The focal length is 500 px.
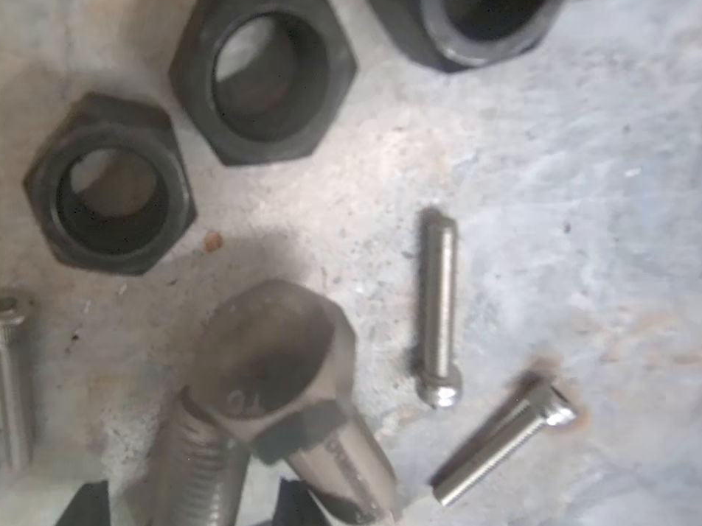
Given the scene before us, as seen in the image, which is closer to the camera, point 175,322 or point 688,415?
point 175,322

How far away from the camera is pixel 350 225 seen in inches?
3.45

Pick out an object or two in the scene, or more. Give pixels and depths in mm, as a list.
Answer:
- fat bolt [189, 525]: 84 mm

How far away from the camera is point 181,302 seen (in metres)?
0.08

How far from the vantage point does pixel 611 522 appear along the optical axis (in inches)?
6.52

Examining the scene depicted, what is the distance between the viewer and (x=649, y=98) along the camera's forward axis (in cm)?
9.8

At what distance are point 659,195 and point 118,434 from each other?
0.11m

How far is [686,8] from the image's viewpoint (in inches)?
3.60

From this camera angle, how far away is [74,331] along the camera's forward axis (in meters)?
0.08

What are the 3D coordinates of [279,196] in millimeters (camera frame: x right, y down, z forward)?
(-12, -10, 80)

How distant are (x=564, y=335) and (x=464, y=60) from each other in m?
0.07

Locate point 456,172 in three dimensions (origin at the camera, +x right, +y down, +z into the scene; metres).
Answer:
(0.016, -0.014, 0.090)

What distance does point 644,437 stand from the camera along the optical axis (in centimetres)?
15.0

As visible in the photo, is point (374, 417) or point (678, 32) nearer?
point (678, 32)

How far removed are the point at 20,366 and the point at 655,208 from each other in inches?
4.58

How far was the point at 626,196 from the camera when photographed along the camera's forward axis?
10.7cm

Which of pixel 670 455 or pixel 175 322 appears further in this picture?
pixel 670 455
